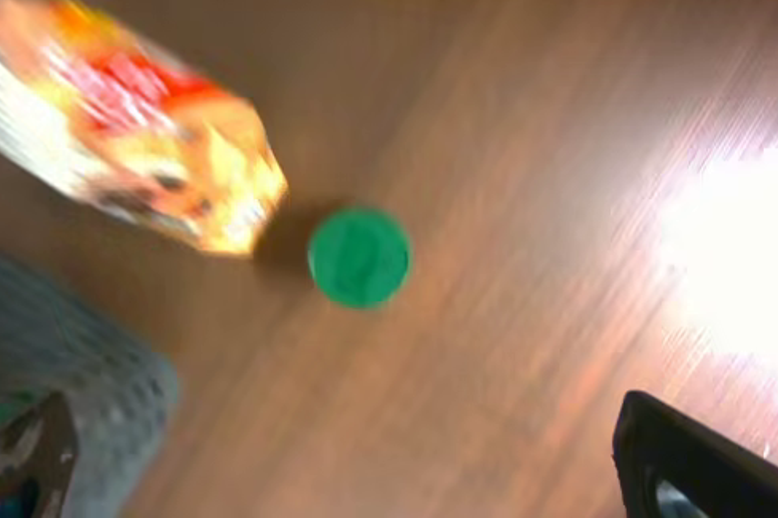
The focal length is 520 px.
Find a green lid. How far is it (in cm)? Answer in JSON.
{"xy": [359, 255], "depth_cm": 33.5}
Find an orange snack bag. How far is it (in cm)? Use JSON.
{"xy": [107, 120], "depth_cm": 30.3}
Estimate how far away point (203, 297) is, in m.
0.439
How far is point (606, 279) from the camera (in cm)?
39.3
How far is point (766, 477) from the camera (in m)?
0.063
